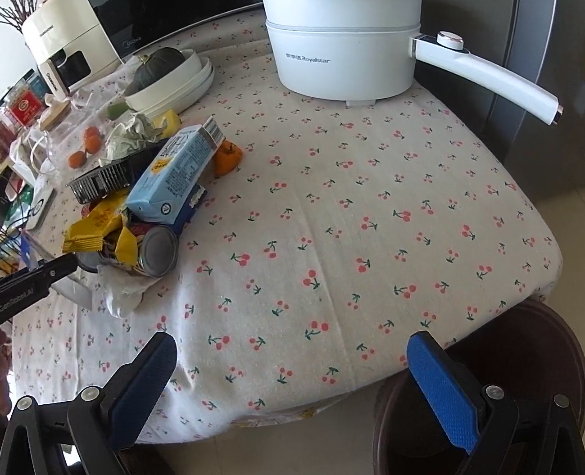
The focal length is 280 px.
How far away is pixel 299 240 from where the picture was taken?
244 millimetres

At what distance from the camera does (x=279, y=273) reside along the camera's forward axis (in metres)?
0.230

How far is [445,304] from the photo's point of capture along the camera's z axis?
191 millimetres

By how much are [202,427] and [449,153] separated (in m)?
0.390

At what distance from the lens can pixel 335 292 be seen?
0.697ft

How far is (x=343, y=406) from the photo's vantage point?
429mm

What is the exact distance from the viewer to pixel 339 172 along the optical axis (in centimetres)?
28.3

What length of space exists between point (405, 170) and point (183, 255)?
0.800 ft

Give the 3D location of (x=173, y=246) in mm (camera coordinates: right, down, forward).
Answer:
(-119, 7, 260)

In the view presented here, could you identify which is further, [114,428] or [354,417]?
[354,417]

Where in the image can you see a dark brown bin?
(529, 388)

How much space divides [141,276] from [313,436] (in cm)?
40.6

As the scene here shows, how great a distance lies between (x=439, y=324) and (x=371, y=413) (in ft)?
1.116

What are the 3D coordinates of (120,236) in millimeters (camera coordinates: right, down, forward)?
(-145, -3, 202)

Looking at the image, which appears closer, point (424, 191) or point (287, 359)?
point (287, 359)

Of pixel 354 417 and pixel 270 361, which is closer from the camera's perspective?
pixel 270 361

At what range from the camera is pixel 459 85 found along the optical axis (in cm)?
40.5

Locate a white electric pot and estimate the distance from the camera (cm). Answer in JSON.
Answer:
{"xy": [343, 35], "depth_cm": 25.6}

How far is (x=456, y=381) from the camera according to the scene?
0.068 metres
